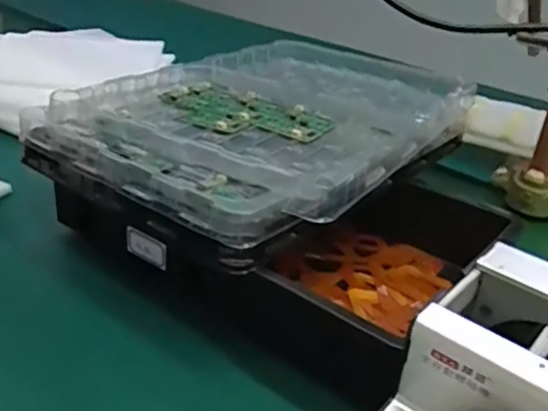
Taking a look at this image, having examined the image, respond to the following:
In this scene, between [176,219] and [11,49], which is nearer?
[176,219]

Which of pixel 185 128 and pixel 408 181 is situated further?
pixel 408 181

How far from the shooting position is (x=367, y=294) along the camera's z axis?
1.992 ft

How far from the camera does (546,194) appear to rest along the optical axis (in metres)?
0.782

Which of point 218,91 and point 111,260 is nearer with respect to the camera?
point 111,260

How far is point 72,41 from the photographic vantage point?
53.96 inches

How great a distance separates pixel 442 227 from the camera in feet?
2.400

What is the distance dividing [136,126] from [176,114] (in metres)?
0.098

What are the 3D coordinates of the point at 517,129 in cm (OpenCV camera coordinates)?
(33.7, -10.5, 85.1)

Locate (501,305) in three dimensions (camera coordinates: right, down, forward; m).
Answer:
(0.155, 0.068, 0.417)

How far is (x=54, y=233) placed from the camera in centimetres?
68.0

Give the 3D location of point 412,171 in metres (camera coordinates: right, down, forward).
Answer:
(0.161, -0.039, 0.713)

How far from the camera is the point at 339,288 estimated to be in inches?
24.11

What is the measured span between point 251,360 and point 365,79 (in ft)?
1.583

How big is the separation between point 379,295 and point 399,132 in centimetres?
16.6

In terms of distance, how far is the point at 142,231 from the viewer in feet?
1.905

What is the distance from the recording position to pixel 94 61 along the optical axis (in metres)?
1.290

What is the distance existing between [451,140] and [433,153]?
6.7 centimetres

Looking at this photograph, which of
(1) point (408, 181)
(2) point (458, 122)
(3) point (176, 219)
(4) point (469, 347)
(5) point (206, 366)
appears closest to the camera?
(4) point (469, 347)

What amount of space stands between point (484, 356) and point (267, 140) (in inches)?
13.00

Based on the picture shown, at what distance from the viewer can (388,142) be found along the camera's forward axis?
591mm

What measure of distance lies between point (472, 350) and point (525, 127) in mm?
584

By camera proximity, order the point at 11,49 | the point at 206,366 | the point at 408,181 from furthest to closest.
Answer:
the point at 11,49, the point at 408,181, the point at 206,366
